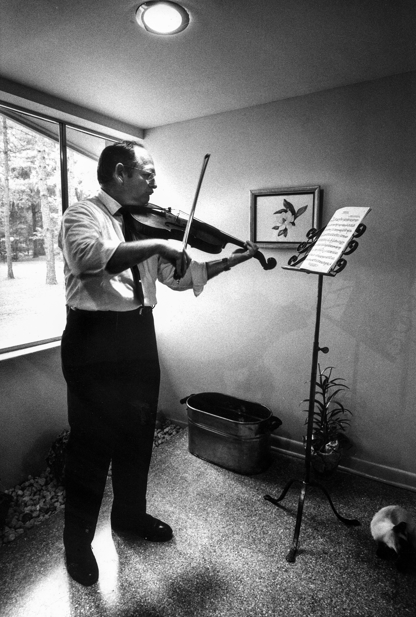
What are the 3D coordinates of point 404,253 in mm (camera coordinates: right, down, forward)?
(1103, -307, 2240)

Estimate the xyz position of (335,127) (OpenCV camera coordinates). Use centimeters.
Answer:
(75, -106, 234)

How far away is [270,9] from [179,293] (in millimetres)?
1943

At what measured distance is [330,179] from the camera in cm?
239

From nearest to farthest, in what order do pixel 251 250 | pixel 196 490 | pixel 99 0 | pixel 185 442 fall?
pixel 99 0 < pixel 251 250 < pixel 196 490 < pixel 185 442

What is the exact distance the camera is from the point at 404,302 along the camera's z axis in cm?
227

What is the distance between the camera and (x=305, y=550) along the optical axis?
1.88m

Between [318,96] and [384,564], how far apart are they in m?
2.47

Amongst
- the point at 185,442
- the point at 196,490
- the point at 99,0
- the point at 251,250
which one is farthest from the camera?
the point at 185,442

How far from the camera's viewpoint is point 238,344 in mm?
2877

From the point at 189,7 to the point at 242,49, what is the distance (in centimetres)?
37

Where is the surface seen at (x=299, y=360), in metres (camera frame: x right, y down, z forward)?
(0.61, 0.35, 2.64)

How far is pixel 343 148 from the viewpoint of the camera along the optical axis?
2.33 metres

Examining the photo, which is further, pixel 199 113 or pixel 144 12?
pixel 199 113

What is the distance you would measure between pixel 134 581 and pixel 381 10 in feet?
8.21

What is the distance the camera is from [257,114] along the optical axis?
257cm

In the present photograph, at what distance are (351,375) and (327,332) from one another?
1.00 ft

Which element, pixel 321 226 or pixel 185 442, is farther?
pixel 185 442

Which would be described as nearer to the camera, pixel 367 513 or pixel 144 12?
pixel 144 12

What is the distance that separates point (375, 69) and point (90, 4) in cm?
142

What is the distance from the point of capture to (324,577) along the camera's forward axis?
1.72m

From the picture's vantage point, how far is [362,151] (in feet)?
7.48

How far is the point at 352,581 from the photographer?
1695mm
